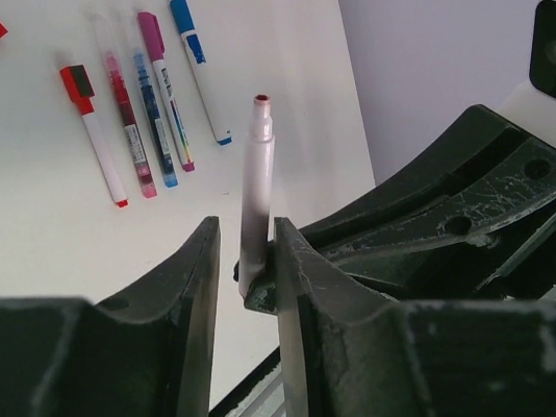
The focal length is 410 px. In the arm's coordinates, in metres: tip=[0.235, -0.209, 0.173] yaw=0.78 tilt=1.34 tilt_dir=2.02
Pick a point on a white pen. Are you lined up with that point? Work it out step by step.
White pen: pixel (259, 149)
Going straight down, the gripper lands at: (28, 255)
Error right in the image ~ -0.021 m (measured in the arm's xy plane; from this camera angle, the point appears right of the landing spot)
Error up in the image ~ 0.019 m
Image right, in the arm's axes = (cos(yaw), sin(yaw)) = (cos(0.78), sin(0.78)) = (0.711, 0.703)
Image up, in the arm's axes = (-sin(yaw), cos(yaw)) = (-0.703, 0.711)
Move = error right * image right + error up * image up = -0.021 * (0.711, 0.703) + 0.019 * (-0.703, 0.711) = (-0.028, -0.001) m
Goal = tip + move = (0.235, -0.209) + (-0.028, -0.001) = (0.207, -0.210) m
Distance to move = sqrt((-0.028)**2 + (-0.001)**2) = 0.028 m
Lined up (within 0.02 m)? 0.028 >= 0.02, so no
